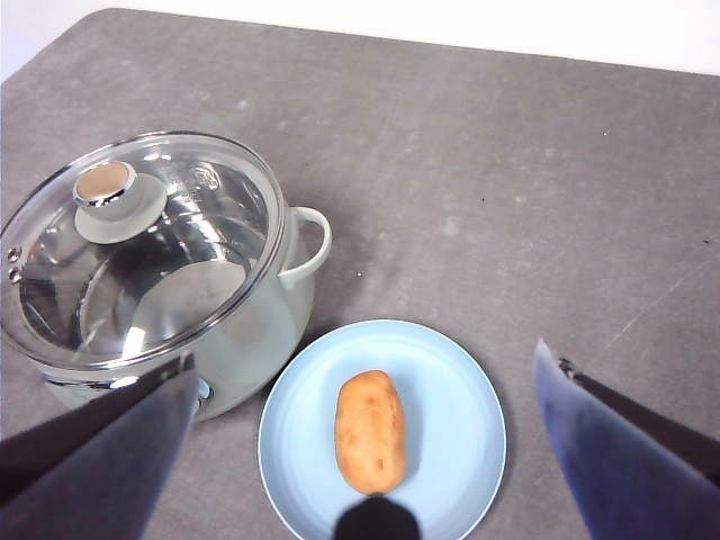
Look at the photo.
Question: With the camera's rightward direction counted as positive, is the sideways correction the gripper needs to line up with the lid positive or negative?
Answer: negative

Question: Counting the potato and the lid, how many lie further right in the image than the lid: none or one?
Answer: one

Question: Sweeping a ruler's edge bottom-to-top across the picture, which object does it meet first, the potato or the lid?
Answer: the potato

